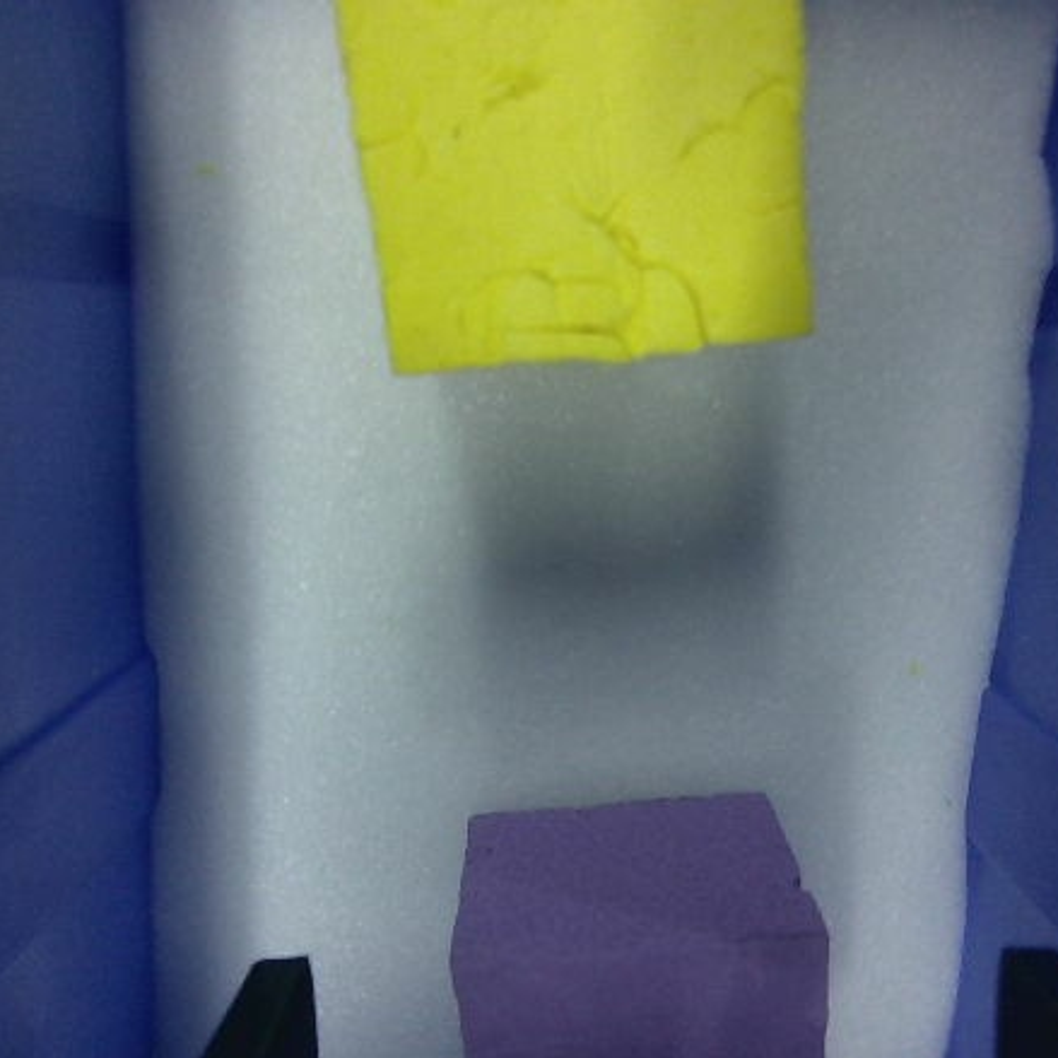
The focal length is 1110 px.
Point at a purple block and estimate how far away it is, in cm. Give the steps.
Pixel: (647, 967)
Edges: (454, 978), (827, 974)
Size in the image = √((827 − 454)² + (978 − 974)²) = 373 px
True size ≈ 6.2 cm
Distance from the camera = focal length × true size / size in the image = 1110 × 6.2 / 373 = 18.5 cm
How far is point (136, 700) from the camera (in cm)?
21.7
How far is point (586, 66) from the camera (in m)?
0.15
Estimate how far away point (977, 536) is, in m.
0.22
